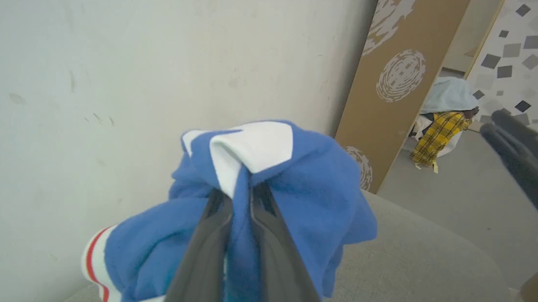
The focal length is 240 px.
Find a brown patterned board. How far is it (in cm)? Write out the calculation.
Position in the image: (402, 75)
Edges: (361, 57), (430, 87)
Size in the image = sqrt((430 - 361)^2 + (87 - 57)^2) = 75 px
Actual size ≈ 24.2 cm
Distance from the camera = focal length * actual size / size in the image = 240 * 24.2 / 75 = 77.4 cm
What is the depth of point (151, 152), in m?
0.426
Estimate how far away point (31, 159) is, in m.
0.296
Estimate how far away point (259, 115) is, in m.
0.613
